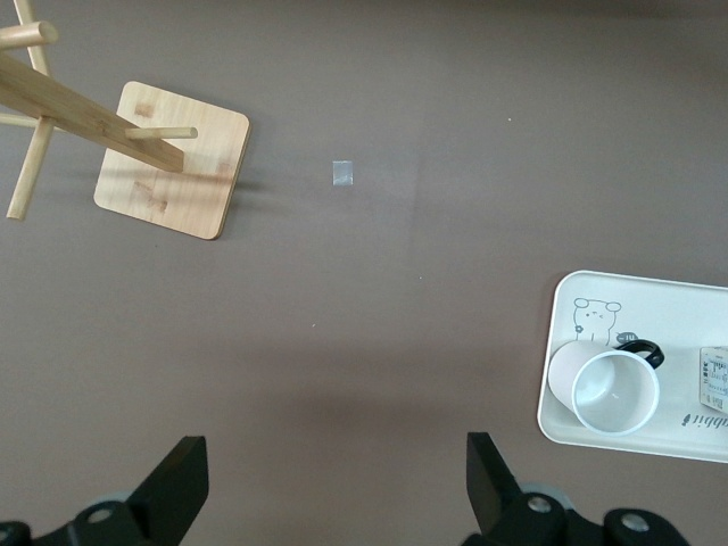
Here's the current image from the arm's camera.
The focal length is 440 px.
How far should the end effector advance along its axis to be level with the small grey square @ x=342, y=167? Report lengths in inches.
about 15.6 inches
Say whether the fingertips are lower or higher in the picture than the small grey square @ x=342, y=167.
lower
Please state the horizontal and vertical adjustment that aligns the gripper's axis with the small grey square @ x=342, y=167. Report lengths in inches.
left by 0.8 inches / up by 6.5 inches
